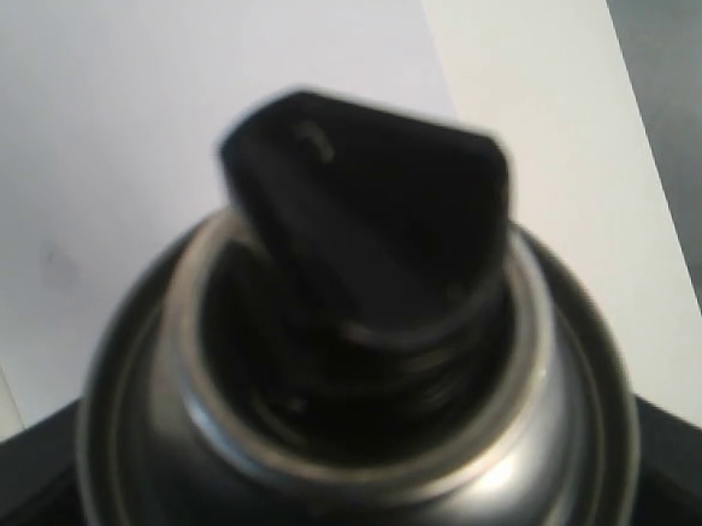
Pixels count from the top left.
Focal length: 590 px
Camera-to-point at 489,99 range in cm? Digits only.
30.7
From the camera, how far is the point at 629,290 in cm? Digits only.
36.1
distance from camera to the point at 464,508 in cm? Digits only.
6.4
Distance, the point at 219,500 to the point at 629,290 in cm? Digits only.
34.5
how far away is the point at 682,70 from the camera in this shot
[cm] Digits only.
51.8
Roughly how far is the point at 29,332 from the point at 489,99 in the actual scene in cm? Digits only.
23.5
